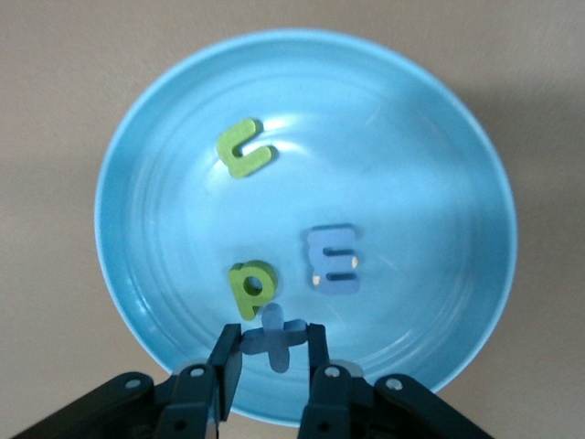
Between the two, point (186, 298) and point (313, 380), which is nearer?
point (313, 380)

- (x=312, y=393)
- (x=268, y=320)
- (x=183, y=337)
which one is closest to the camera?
(x=312, y=393)

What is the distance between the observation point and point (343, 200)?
17.8 cm

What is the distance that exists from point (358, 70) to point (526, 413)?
0.691ft

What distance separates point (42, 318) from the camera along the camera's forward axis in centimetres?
23.6

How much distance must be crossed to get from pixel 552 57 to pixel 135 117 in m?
0.18

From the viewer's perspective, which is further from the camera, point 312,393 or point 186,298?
point 186,298

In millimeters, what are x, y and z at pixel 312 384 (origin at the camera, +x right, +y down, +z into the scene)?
(5, 52, 113)

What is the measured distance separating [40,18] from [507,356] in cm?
30.2

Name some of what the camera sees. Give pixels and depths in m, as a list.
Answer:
- blue plate (439, 137): 0.154 m

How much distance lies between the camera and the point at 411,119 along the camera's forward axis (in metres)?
0.15

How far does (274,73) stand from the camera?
0.520ft

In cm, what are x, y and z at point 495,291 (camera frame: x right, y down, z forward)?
(9.0, 3.1, 15.8)

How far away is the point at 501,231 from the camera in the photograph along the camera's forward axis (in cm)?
15.1

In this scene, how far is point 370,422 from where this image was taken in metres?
0.11

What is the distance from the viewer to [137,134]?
0.542ft

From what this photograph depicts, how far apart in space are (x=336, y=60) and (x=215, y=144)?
71 mm

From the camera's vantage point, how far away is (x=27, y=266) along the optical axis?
0.23 m
